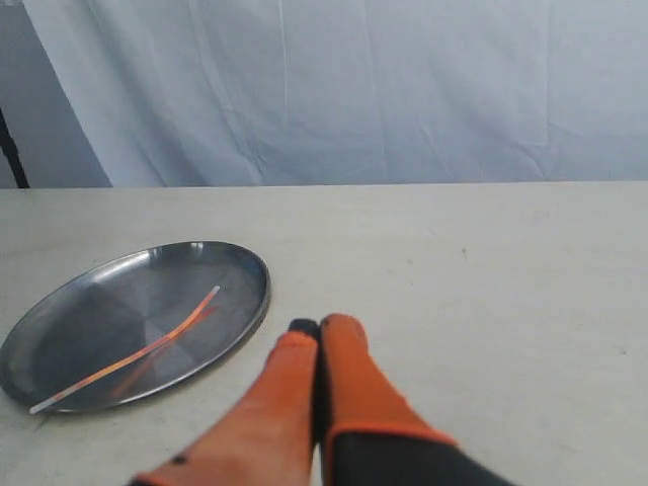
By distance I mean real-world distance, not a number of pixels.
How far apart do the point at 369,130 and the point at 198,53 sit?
34.1 cm

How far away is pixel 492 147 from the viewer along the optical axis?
0.773 metres

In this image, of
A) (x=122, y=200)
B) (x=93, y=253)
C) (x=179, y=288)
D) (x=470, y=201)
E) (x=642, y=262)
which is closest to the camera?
(x=642, y=262)

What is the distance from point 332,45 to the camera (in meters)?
0.789

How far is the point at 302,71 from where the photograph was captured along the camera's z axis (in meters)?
0.834

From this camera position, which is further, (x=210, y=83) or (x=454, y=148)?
(x=210, y=83)

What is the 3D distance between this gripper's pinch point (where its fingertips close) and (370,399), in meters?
0.041

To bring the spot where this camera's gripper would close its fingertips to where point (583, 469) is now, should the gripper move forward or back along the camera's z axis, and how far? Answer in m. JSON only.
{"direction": "forward", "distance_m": 0.179}

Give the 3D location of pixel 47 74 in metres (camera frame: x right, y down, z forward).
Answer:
(-0.565, -0.304, 1.035)

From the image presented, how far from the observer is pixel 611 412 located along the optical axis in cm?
33.0

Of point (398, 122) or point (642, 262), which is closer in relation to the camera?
point (642, 262)

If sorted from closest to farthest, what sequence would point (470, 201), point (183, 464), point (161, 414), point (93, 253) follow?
point (183, 464) < point (161, 414) < point (470, 201) < point (93, 253)

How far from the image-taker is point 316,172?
3.031 ft

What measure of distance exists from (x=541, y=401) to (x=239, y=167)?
2.485 ft

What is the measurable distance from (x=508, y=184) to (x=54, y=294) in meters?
0.573

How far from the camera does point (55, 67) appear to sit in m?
1.012

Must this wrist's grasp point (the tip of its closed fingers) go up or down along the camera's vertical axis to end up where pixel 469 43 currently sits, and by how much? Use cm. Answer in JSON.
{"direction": "up", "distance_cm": 28.5}

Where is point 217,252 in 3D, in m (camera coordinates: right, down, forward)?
(-0.128, 0.037, 0.607)

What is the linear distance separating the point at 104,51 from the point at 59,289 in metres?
0.616

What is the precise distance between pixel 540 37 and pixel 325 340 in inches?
27.43

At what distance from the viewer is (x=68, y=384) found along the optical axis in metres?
0.444

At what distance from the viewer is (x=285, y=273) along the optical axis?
0.554 metres

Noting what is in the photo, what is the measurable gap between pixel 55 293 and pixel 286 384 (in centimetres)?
57.2

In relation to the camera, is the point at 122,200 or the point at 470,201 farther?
the point at 122,200

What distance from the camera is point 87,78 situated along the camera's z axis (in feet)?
3.436

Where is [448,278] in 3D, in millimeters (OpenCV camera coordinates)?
(125, 56, 494)

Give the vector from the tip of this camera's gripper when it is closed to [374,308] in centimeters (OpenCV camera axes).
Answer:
(5.0, 5.0, 35.1)
